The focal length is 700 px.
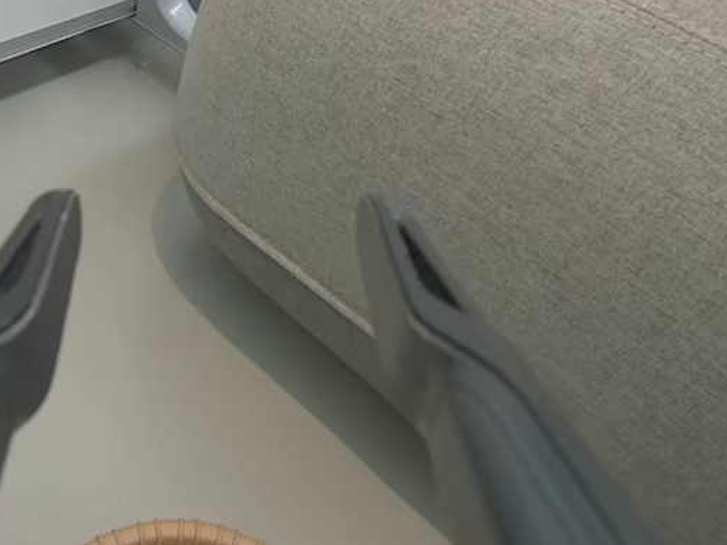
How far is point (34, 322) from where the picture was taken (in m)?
0.074

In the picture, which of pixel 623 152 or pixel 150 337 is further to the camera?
pixel 150 337

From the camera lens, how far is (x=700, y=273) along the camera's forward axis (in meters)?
0.301

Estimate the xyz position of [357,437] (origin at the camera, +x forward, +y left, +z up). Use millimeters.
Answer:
(500, 5, -111)

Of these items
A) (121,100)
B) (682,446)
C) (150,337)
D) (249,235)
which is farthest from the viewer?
(121,100)

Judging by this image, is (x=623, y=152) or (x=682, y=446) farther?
(x=682, y=446)

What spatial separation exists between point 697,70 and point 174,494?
0.351 m

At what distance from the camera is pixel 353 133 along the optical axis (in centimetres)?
35.0

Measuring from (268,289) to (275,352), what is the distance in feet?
0.258

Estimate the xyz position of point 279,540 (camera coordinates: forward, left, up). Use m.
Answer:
(0.435, 0.051, -0.159)

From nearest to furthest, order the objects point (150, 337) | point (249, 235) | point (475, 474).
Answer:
point (475, 474) < point (249, 235) < point (150, 337)

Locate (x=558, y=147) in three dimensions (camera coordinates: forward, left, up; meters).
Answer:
(0.307, -0.079, 0.053)

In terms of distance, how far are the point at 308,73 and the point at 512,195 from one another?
0.115 metres

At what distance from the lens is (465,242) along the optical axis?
1.132ft

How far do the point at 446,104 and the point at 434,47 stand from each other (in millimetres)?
26

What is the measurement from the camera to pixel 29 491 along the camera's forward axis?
0.393 m

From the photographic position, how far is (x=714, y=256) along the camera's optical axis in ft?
0.974

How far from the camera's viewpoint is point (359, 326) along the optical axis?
418 millimetres

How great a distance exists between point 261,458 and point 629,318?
0.810 feet

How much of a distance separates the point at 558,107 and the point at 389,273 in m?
0.232

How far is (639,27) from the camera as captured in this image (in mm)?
294

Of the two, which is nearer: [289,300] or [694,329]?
[694,329]

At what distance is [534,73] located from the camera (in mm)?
303
